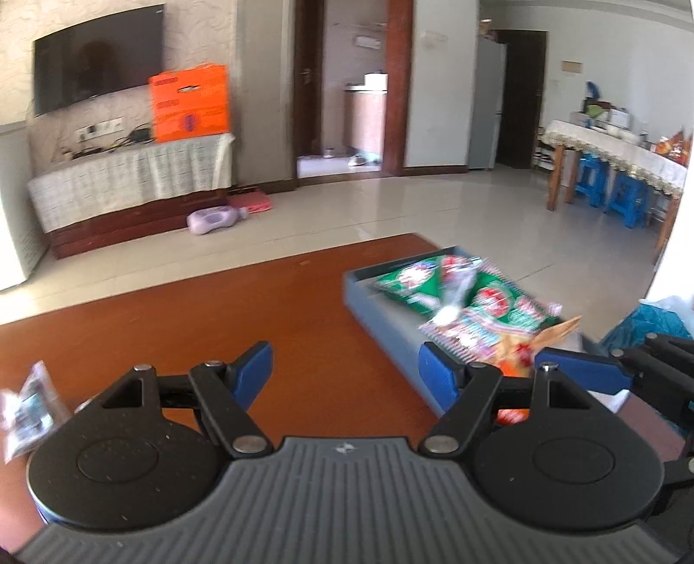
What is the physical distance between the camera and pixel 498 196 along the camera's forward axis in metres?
2.470

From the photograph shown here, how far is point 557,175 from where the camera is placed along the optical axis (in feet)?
6.848

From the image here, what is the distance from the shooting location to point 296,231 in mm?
1681

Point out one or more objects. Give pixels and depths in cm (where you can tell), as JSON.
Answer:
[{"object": "cloth-draped cabinet", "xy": [129, 182], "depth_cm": 140.2}, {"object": "wooden counter", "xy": [303, 303], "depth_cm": 38.0}, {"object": "small packet", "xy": [26, 408]}]

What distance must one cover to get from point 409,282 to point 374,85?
3215mm

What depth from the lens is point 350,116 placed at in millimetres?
3372

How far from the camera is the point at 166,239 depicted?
1583mm

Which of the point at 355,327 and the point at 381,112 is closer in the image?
the point at 355,327

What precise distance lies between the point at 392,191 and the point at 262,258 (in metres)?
1.303

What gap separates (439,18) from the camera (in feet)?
6.858

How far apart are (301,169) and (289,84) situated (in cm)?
106.8

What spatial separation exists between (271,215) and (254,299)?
1562 millimetres

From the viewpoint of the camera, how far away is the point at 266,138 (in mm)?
2034

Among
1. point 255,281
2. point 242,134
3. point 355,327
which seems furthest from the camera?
point 242,134

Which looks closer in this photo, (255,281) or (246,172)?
(255,281)

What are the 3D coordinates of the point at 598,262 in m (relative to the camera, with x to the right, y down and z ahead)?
(1.537, -0.057, 1.516)

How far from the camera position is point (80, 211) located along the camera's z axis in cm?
131.0

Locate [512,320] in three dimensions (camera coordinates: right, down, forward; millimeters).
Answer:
(150, 44, 261)
